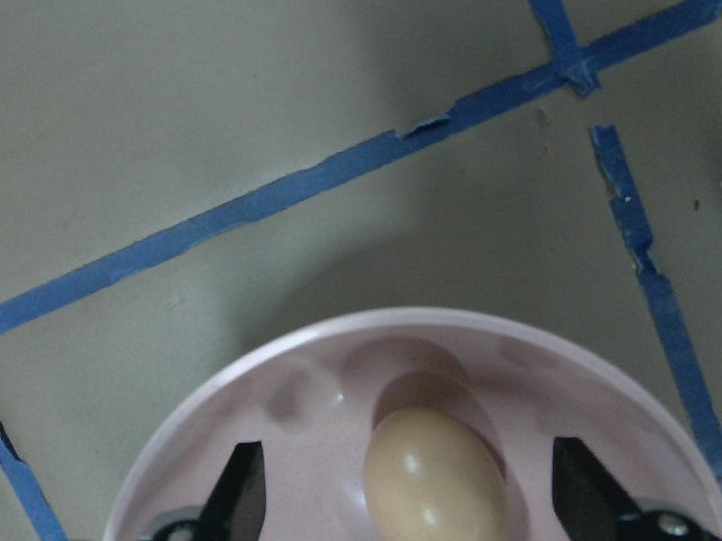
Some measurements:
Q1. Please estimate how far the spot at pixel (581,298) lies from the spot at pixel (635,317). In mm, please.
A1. 21

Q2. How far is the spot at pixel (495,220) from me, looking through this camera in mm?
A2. 178

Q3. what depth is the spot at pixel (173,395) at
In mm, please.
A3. 187

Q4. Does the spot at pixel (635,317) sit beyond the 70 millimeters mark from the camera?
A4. yes

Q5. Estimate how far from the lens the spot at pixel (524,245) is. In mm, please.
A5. 179

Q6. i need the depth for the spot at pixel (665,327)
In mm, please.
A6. 183

